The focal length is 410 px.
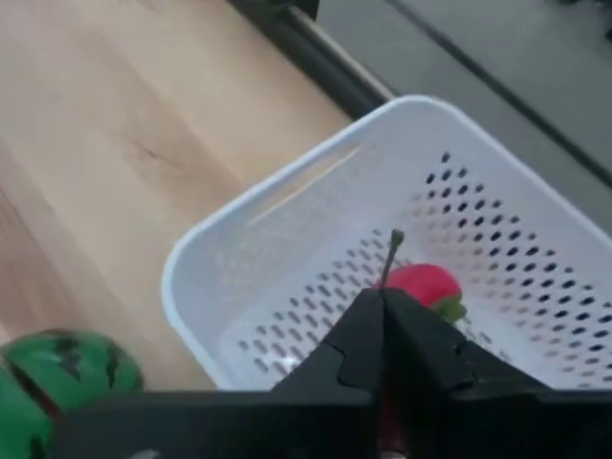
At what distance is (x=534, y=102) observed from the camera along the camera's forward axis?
158.2 centimetres

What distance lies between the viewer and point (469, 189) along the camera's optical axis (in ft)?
0.666

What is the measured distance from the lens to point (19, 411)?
0.130 m

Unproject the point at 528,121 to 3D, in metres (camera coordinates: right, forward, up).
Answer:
(0.855, 1.522, 0.415)

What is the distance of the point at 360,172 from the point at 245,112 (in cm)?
11.0

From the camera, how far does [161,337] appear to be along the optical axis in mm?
203

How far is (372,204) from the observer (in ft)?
0.794

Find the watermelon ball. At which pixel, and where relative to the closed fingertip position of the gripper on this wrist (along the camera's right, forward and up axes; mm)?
[41,384], offset (-102, 27, -29)

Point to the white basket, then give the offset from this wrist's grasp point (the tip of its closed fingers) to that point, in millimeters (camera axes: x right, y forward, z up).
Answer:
(315, 230), offset (-15, 108, 19)

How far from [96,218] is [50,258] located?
0.028m

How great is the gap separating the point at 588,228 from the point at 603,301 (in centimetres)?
3.9

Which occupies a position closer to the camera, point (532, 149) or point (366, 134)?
point (366, 134)

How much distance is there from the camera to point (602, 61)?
71.31 inches

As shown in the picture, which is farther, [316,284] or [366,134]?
[316,284]

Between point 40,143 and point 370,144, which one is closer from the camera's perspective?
point 370,144

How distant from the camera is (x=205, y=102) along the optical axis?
0.276m

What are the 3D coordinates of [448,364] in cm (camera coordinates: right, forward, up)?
(2.2, 6.3, -2.1)

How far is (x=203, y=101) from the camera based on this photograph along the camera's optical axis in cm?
27.7
